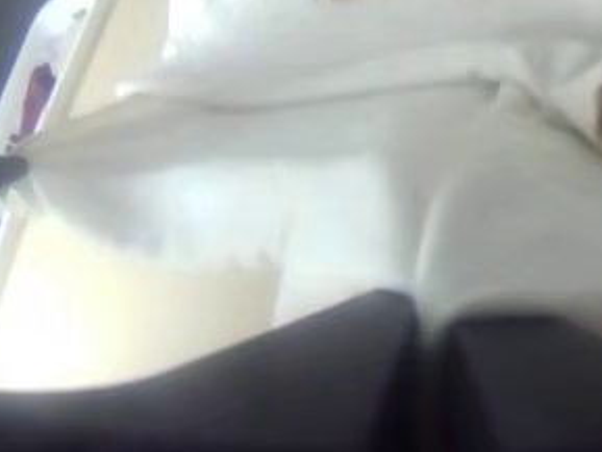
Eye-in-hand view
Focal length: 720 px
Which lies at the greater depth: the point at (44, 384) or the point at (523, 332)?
point at (44, 384)
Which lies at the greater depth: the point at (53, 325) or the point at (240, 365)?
point at (53, 325)
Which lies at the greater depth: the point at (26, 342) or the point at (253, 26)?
point at (26, 342)
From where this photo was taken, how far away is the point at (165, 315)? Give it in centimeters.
54
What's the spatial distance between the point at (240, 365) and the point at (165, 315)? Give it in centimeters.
49
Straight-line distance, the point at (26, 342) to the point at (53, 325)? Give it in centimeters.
7
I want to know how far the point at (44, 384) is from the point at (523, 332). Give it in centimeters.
66
